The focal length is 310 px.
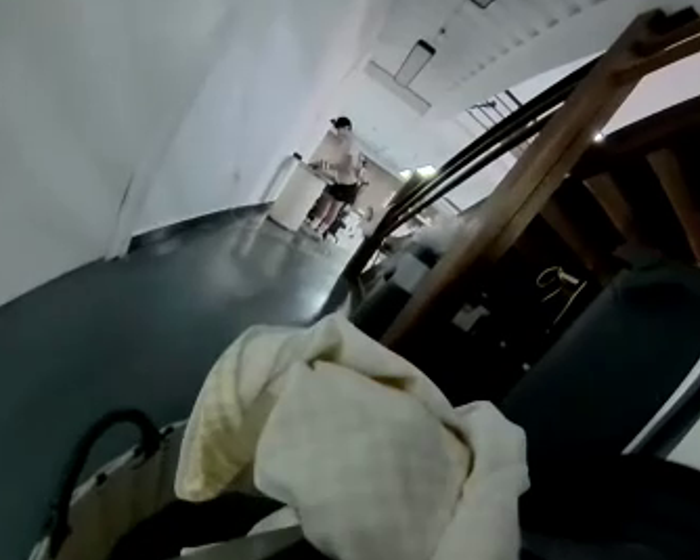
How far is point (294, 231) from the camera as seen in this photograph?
4.005m

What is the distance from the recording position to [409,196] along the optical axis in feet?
9.428

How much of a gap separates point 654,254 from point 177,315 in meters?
1.453

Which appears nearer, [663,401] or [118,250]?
[663,401]

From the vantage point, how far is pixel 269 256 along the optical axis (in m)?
2.496

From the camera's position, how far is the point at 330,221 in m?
4.552

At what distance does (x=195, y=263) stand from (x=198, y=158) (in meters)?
0.520

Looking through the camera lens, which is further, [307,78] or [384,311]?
[307,78]

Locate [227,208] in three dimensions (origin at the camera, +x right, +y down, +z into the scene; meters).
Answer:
(-0.972, -0.589, 2.560)

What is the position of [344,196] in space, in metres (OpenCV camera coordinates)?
(-0.078, -1.123, 4.346)

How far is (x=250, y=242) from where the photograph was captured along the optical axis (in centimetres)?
253.1

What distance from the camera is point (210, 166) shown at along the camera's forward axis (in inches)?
69.30

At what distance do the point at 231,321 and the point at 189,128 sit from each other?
83.5 centimetres

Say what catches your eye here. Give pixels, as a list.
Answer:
- basket (95, 519)
- cloth (369, 466)

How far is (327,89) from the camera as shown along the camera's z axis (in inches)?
129.27

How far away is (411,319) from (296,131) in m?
2.728

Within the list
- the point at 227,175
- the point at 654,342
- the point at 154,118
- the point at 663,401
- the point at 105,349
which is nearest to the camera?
the point at 663,401

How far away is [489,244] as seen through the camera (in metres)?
1.200
